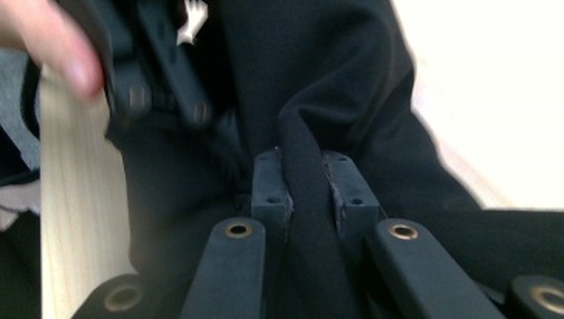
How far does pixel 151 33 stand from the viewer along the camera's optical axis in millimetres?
98

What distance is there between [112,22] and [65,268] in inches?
5.67

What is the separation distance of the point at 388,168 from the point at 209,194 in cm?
7.6

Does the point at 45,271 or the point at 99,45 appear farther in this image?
the point at 45,271

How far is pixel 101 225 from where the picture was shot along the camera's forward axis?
0.615 ft

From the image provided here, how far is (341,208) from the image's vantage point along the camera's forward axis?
82 millimetres

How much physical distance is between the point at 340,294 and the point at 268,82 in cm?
8.4

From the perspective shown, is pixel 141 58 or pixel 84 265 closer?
pixel 141 58

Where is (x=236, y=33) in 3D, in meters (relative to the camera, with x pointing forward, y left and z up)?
(0.127, 0.017, 0.048)

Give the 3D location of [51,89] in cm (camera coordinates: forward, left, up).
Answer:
(26.1, 18.4, 5.6)

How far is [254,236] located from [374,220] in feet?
0.098

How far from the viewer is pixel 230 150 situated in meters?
0.114

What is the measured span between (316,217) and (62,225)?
0.570 ft

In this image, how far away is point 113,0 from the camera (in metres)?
0.095

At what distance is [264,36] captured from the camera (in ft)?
0.414

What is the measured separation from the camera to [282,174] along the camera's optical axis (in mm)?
95

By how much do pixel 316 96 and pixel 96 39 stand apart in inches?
2.90

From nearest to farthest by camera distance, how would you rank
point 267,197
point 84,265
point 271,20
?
point 267,197 < point 271,20 < point 84,265

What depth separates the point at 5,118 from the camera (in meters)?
1.300

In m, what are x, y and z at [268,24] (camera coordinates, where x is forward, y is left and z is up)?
(0.125, 0.005, 0.050)

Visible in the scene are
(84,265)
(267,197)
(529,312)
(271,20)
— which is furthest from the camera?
(84,265)

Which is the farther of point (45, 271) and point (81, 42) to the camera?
point (45, 271)

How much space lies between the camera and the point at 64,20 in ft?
0.318
